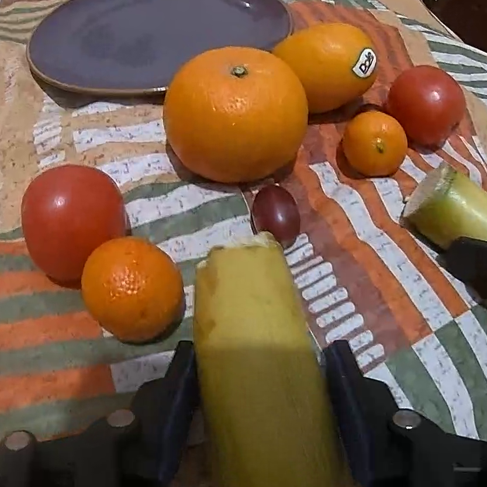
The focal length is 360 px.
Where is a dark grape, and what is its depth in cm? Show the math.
Location: (275, 211)
Edges: (252, 201), (300, 226)
Apparent size = sqrt((300 - 252)^2 + (226 - 201)^2) = 54 px
Physical size ≈ 2.2 cm
Depth = focal length * physical size / apparent size = 360 * 2.2 / 54 = 14.7 cm
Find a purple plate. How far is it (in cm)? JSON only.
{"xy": [160, 33], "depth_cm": 21.2}
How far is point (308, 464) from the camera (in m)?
0.08
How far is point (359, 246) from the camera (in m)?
0.15
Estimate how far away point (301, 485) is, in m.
0.08
